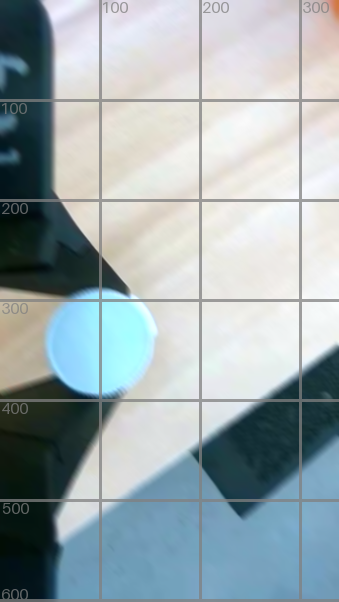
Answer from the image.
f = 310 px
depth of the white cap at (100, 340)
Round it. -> roughly 8 centimeters
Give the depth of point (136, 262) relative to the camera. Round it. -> roughly 14 centimeters
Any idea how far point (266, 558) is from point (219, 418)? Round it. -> roughly 133 centimeters
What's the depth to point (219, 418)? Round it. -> roughly 14 centimeters
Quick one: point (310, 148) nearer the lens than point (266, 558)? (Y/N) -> Y
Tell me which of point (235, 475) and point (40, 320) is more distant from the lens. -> point (235, 475)
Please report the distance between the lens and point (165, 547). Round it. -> roughly 107 centimeters
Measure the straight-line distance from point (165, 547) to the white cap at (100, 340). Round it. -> roughly 130 centimeters
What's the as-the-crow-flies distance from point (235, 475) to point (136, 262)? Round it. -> roughly 54 centimeters
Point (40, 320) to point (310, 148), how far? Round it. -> roughly 15 centimeters
